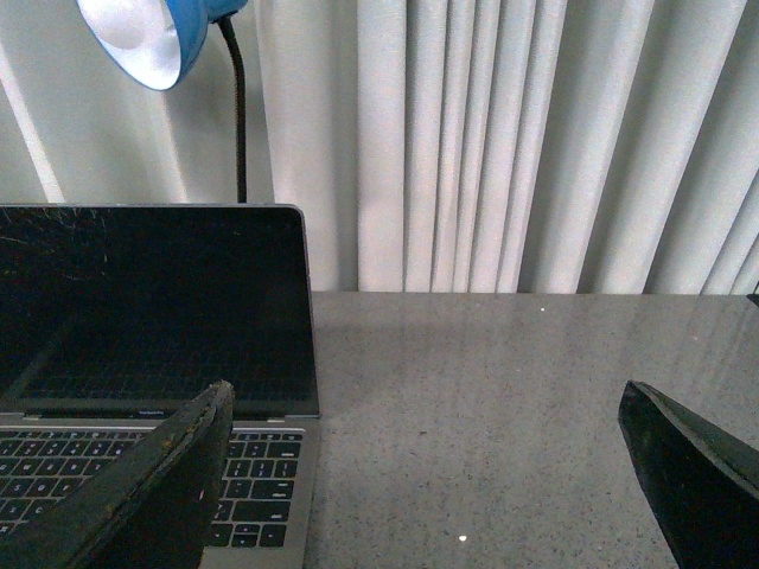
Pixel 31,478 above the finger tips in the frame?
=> No
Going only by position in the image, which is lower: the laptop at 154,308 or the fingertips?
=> The fingertips
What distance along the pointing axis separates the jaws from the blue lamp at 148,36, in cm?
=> About 32.4 cm
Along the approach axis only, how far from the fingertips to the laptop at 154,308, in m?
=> About 0.228 m
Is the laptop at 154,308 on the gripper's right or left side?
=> Left
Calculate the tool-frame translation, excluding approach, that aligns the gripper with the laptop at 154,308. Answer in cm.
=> 18.2 cm left and 12.3 cm down
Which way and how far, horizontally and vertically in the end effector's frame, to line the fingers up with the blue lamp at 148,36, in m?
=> 0.184 m left and 0.059 m up
